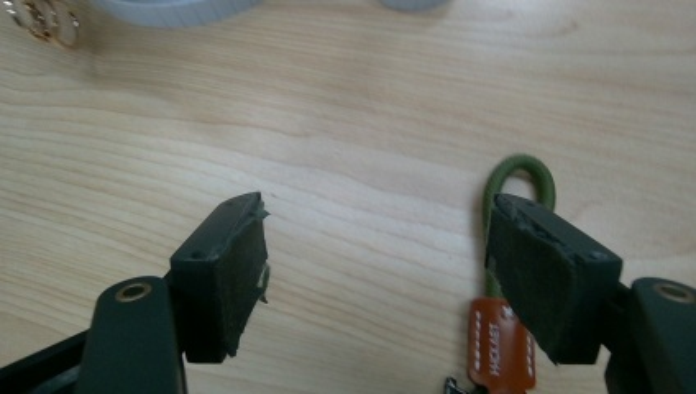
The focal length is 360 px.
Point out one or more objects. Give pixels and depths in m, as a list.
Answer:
- orange tag (496, 348): 0.135 m

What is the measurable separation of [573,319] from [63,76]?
0.26m

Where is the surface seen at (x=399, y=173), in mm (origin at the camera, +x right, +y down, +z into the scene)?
(25, -11, 169)

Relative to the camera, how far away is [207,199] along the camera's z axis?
0.564 feet

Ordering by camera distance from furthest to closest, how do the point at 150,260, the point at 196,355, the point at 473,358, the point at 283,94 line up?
the point at 283,94 → the point at 150,260 → the point at 473,358 → the point at 196,355

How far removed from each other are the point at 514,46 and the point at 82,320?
0.811ft

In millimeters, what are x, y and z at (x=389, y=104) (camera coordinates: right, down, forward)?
(21, -47, 180)

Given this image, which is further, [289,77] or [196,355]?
[289,77]

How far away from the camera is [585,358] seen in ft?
0.23

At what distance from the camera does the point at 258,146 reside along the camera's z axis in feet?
0.58

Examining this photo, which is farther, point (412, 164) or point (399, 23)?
point (399, 23)

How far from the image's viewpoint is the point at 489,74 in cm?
18.1

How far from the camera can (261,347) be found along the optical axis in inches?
5.96

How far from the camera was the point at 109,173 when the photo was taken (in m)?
0.18

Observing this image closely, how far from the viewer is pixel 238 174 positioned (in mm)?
175

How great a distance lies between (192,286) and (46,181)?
169 millimetres

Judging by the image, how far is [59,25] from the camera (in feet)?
0.68

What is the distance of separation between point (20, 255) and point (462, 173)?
0.21 meters
